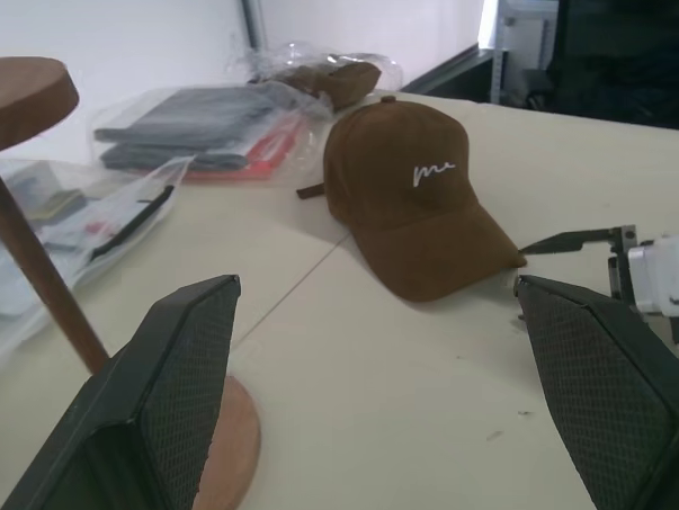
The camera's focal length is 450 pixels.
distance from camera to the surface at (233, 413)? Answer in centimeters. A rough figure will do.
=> 31
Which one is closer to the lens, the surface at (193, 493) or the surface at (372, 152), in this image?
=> surface at (193, 493)
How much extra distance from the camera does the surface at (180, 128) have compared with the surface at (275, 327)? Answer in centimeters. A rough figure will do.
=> 22
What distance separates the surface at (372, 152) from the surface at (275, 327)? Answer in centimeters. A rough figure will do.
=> 19
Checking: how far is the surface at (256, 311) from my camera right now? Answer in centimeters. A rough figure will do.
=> 39
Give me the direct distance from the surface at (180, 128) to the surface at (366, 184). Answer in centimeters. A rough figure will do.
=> 31
